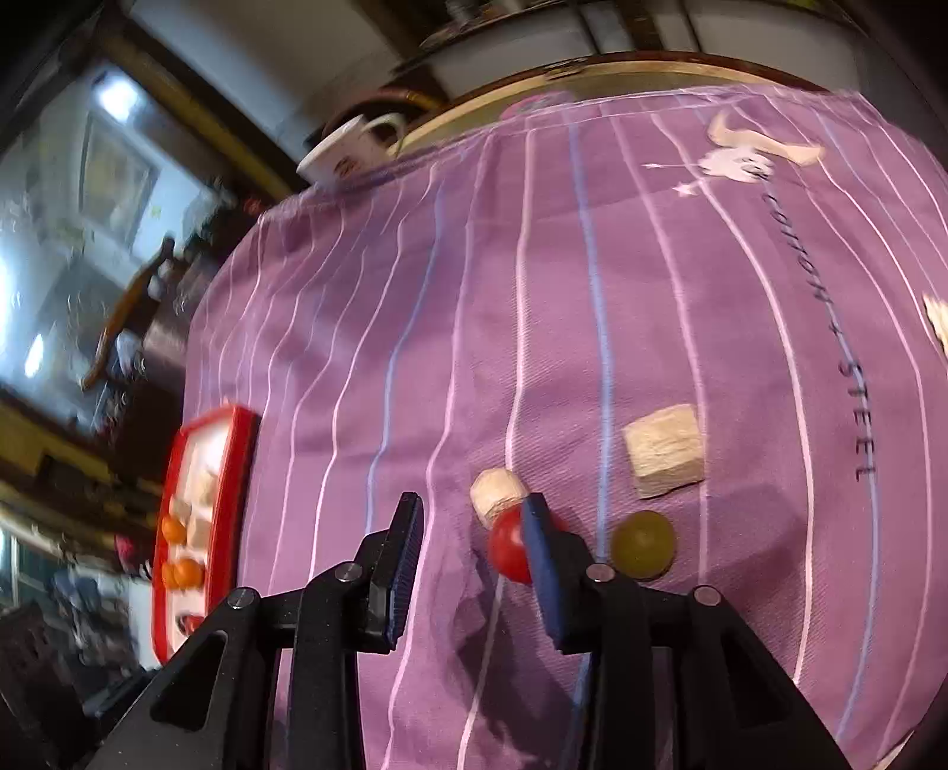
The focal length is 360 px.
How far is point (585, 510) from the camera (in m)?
0.140
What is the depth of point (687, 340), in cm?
14.4
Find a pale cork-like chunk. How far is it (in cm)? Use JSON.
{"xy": [497, 488], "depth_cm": 14.3}
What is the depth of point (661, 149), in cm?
20.2
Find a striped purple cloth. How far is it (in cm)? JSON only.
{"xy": [367, 332], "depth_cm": 26.2}
